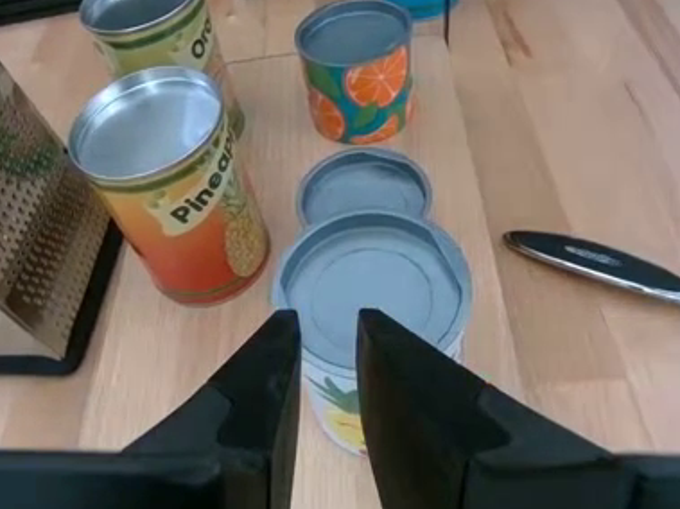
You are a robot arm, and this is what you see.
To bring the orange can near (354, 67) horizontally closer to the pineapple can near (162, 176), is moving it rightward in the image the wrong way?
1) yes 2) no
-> 1
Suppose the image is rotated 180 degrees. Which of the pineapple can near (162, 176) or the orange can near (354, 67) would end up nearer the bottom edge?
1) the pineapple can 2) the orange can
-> 2
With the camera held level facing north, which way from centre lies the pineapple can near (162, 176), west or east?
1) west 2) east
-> 1
